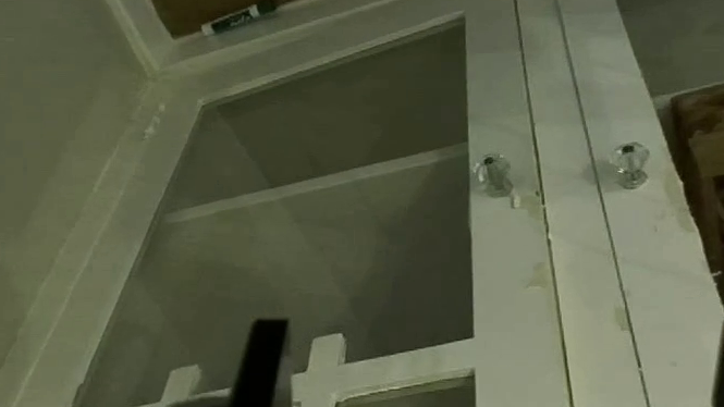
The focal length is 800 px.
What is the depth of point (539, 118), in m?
0.76
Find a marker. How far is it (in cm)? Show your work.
Pixel: (264, 9)
Edges: (204, 33), (275, 3)
Apparent size = sqrt((275 - 204)**2 + (33 - 3)**2) = 77 px
Actual size ~ 11.2 cm
Depth = focal length * actual size / apparent size = 800 * 11.2 / 77 = 116.4 cm
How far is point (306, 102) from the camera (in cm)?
102.6
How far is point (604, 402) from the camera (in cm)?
50.6
